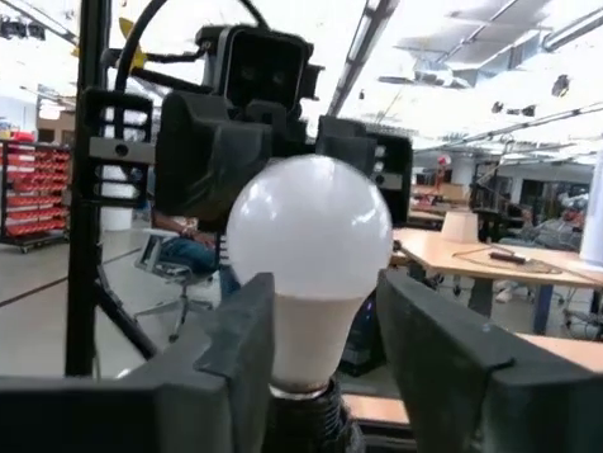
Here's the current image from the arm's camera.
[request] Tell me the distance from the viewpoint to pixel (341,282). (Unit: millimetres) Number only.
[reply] 155
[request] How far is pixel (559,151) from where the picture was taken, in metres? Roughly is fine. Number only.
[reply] 4.47
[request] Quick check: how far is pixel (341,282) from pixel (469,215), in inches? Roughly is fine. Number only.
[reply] 105
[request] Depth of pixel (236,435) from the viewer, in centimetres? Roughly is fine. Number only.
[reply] 6
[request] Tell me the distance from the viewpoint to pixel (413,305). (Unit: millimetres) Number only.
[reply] 83
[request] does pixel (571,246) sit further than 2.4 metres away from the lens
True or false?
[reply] true
